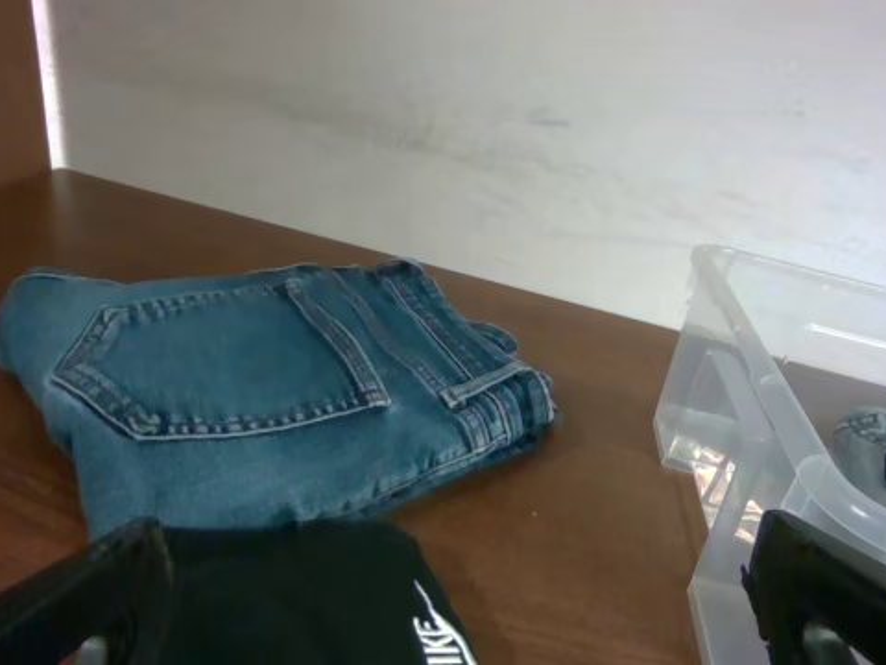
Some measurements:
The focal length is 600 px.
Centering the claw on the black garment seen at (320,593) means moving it 5.5 cm to the left and 11.6 cm down.
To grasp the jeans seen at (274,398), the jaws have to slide left.
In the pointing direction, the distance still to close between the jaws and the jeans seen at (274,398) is 19.4 cm.
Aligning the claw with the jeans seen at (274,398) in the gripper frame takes 10.0 cm to the left and 9.5 cm down.
